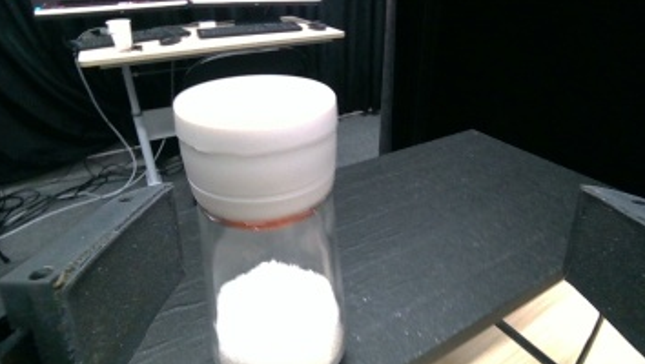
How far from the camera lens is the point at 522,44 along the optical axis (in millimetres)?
1183

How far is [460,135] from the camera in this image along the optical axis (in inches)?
17.77

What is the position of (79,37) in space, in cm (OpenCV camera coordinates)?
(-95.3, -56.9, 157.1)

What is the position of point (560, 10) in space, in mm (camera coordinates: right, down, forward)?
(663, -480, 1066)

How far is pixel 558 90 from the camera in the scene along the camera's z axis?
44.39 inches

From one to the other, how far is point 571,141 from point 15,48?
215.5cm

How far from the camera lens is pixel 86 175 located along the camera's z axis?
6.945 ft

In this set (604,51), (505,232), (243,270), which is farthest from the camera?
(604,51)

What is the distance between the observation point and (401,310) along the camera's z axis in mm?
229

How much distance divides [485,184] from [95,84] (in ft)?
6.630

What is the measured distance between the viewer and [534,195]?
33.3cm

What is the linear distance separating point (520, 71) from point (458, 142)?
3.152ft

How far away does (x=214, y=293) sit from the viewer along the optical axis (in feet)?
0.528

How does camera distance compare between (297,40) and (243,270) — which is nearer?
(243,270)

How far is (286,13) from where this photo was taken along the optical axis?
2104mm

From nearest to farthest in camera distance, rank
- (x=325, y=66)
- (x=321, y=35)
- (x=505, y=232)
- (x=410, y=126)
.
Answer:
(x=505, y=232) → (x=410, y=126) → (x=321, y=35) → (x=325, y=66)

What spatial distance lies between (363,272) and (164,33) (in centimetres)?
170.0

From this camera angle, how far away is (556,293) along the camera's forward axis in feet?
1.716

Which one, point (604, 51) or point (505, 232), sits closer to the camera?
point (505, 232)

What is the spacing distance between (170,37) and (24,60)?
2.237ft

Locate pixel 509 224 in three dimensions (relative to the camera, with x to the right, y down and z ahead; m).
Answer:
(0.144, 0.033, 0.298)

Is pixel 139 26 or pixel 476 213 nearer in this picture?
pixel 476 213

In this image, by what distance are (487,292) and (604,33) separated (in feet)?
3.555
